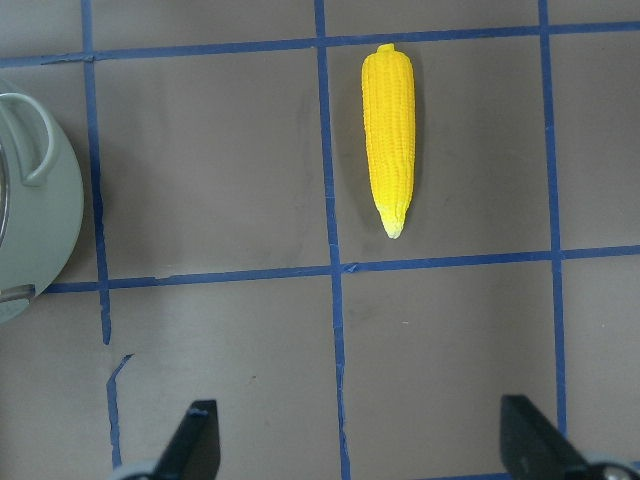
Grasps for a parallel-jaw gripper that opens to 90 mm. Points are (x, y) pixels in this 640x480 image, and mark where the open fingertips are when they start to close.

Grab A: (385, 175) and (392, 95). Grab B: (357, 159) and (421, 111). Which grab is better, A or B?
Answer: B

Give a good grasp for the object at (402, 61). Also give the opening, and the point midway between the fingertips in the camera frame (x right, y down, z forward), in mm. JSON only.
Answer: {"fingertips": [[354, 145], [421, 143]], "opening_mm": 69, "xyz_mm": [68, -99, 474]}

